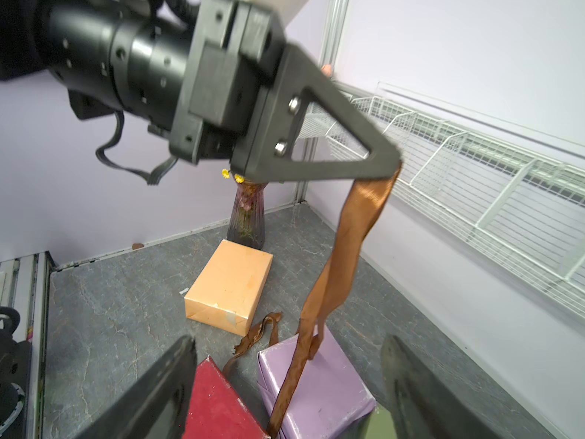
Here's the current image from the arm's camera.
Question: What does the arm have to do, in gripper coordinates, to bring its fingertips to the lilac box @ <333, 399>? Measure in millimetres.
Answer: In the gripper frame, the offset from the fingertips to the lilac box @ <333, 399> is 67 mm to the right, 309 mm down and 150 mm forward.

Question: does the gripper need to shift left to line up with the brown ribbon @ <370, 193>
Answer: no

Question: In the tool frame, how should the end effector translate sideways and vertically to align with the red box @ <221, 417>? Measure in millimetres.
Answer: To line the gripper up with the red box @ <221, 417> in its own frame, it should move 88 mm to the left and 292 mm down.

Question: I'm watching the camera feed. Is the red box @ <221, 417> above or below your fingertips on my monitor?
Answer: The red box @ <221, 417> appears below the fingertips in the image.

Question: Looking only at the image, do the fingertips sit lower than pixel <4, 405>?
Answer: No.

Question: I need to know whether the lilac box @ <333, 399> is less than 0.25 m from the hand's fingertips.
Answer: no

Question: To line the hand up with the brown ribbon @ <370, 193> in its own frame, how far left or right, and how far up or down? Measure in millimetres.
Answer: Move 40 mm to the right and 39 mm up.

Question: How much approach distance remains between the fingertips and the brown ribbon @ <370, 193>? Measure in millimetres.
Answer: 51 mm in the pointing direction.

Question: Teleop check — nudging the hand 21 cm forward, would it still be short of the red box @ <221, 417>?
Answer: no

